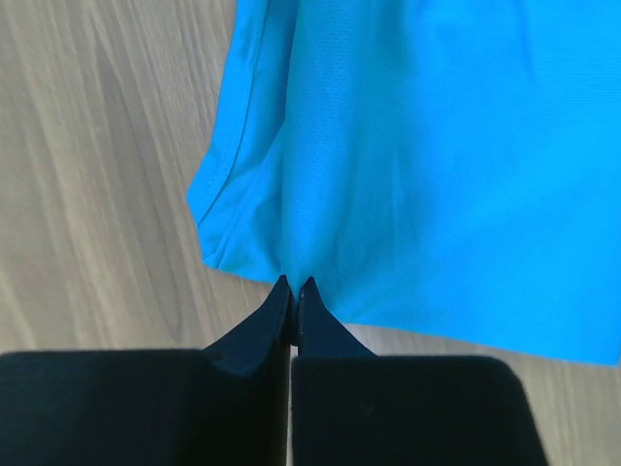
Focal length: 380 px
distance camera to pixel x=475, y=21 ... 0.169 m.
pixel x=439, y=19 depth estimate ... 0.169 m.
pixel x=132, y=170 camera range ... 0.193 m.
